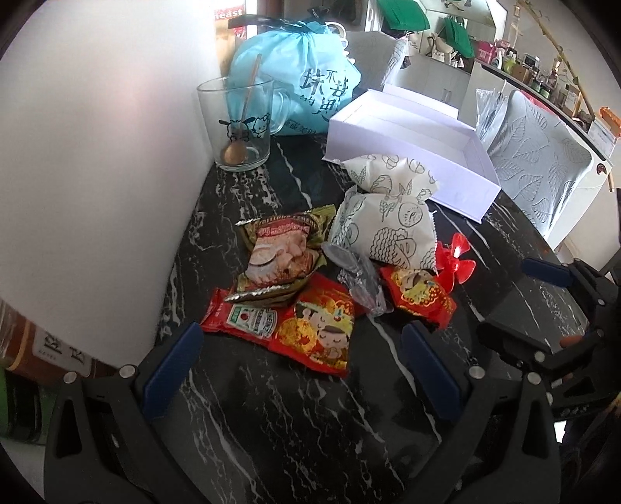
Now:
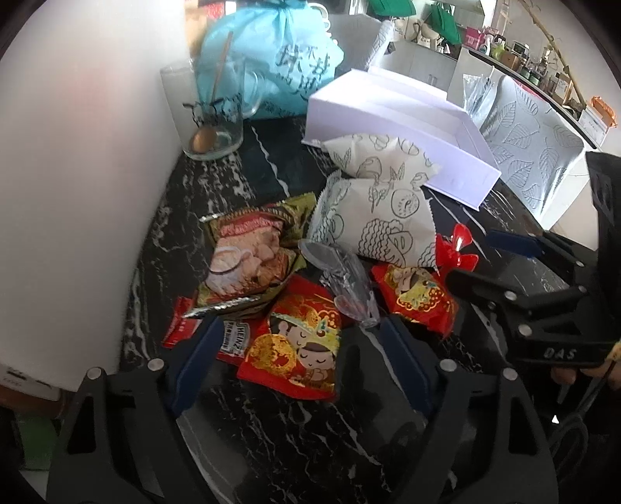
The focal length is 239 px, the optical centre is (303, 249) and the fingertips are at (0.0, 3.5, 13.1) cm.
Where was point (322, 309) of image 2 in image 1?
[338, 299]
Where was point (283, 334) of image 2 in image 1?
[306, 319]
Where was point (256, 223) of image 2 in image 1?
[288, 227]
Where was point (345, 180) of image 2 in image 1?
[360, 195]
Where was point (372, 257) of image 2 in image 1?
[381, 260]
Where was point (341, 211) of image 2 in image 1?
[357, 220]
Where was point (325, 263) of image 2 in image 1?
[342, 262]
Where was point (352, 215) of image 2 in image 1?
[366, 224]
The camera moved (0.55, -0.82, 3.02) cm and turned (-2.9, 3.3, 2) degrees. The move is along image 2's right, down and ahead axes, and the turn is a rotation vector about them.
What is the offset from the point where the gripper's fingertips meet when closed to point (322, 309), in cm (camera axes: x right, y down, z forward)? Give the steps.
Match in image 1: (338, 299)
Lens distortion: small
Corrected for the turn = (338, 299) rotated by (2.9, -3.3, -2) degrees = (325, 285)
Shift in y = 285 - 309 = -24 px
Pixels from centre = 285 - 249 = 36 px
Depth = (focal length * move down - pixels from centre * move ahead) / shift = (239 * (-0.82) - 36 * 3.02) / (-24) = (-195.98 - 108.72) / (-24) = -304.7 / (-24) = 12.7 cm
Right of the camera = (x - centre x) * depth / focal length = (322 - 303) * 12.7 / 239 = 1.0 cm
Down from the camera = (y - centre y) * depth / focal length = (309 - 249) * 12.7 / 239 = 3.2 cm
From the fingertips = (right, down, depth) - fingertips = (1.0, 3.2, 12.7) - (0.0, 3.5, 13.1) = (1.0, -0.3, -0.4) cm
Between the fingers? yes
